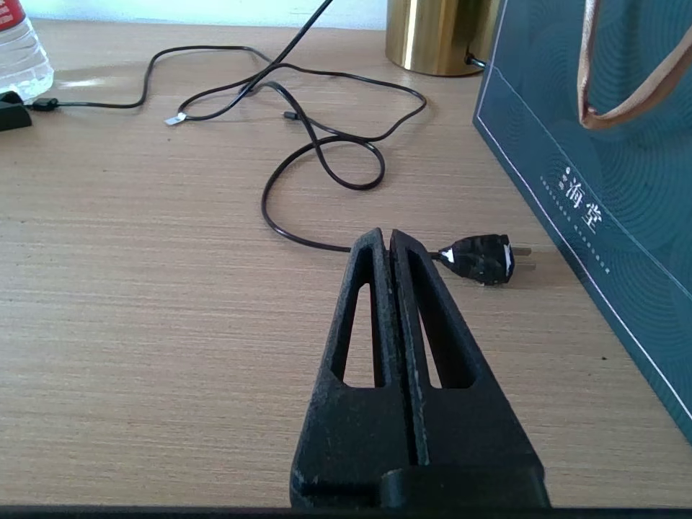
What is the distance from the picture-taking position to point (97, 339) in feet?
0.88

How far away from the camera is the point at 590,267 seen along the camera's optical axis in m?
0.29

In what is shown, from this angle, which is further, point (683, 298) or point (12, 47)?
point (12, 47)

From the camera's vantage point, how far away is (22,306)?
0.927 feet

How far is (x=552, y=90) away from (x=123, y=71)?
1.386 feet

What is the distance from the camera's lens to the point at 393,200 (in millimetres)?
354

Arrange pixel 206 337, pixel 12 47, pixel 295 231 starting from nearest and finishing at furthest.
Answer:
pixel 206 337 → pixel 295 231 → pixel 12 47

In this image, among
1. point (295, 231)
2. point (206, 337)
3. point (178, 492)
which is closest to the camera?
point (178, 492)

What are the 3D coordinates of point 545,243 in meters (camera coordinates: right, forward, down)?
(0.142, 0.328, -0.011)

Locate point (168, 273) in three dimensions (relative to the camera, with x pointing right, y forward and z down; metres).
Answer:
(-0.115, 0.301, 0.009)

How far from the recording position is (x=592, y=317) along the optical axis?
0.941 feet

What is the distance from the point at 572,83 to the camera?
11.04 inches

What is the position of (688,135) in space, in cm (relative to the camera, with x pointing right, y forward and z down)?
(15.7, 21.0, -5.7)

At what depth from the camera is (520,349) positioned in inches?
10.60

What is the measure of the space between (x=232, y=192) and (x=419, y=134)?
6.81 inches

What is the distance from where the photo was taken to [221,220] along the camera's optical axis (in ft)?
1.10

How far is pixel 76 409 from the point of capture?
0.24 m

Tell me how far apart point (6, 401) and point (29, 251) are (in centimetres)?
11.3

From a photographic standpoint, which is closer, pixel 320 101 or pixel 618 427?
pixel 618 427

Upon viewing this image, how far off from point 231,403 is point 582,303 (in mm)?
221

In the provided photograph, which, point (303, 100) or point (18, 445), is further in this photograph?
point (303, 100)

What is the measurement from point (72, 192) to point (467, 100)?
1.176 ft

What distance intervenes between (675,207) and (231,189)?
0.939 feet
